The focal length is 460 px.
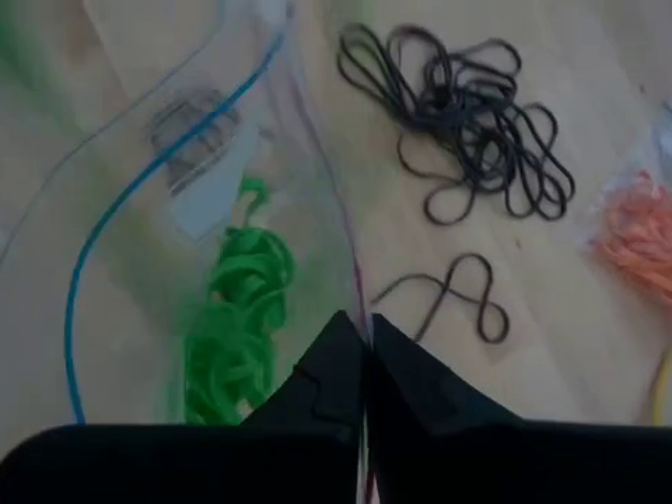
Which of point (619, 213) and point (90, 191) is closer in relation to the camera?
point (90, 191)

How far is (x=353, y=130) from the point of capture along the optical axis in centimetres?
28.6

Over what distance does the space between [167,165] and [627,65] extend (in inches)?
13.80

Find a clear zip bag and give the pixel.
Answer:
(142, 182)

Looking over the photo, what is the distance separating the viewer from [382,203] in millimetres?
284

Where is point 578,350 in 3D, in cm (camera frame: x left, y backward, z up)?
(-16.1, -30.8, -6.6)

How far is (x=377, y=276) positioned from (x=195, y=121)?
0.459ft

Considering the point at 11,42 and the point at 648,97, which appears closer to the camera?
the point at 11,42

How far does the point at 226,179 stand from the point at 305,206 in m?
0.049

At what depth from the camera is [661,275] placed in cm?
31.2

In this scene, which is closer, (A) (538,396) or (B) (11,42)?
(B) (11,42)

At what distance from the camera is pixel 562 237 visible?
12.52 inches

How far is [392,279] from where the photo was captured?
0.913 ft

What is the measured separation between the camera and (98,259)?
23.3cm

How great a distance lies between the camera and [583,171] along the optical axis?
332mm

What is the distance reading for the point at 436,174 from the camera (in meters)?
0.297

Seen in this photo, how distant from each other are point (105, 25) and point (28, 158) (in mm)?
88

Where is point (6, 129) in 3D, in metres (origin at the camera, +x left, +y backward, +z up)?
(0.174, -0.230, 0.065)
